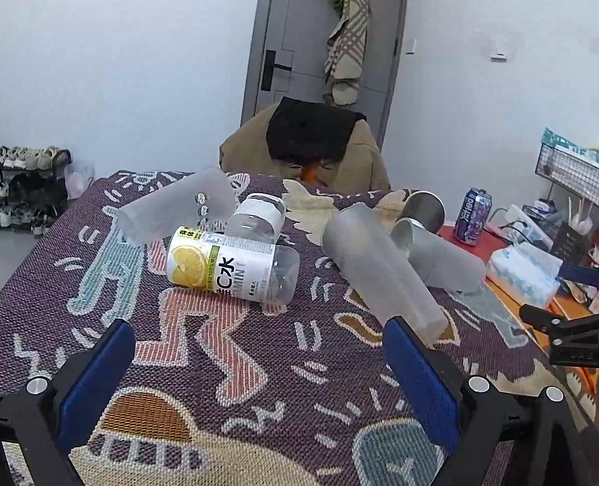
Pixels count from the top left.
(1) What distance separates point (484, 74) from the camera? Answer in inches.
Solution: I'd say 39.8 inches.
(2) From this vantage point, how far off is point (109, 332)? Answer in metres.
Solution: 0.089 metres.
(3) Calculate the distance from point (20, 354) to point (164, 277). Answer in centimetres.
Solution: I get 18.6 centimetres.
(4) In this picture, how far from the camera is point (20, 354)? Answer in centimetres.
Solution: Point (20, 354) sits about 17.2 centimetres away.
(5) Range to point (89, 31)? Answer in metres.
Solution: Approximately 1.125 metres.
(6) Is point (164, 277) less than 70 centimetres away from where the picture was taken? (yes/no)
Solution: yes
